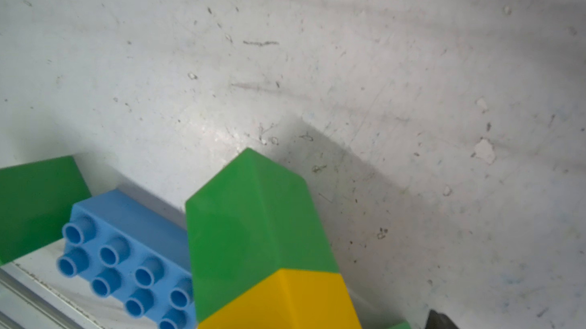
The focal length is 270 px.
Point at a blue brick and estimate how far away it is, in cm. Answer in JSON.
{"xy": [124, 249], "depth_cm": 10.7}
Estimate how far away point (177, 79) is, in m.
0.109
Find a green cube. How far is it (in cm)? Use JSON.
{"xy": [11, 202], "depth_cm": 10.1}
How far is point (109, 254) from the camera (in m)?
0.108
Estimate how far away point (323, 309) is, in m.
0.073
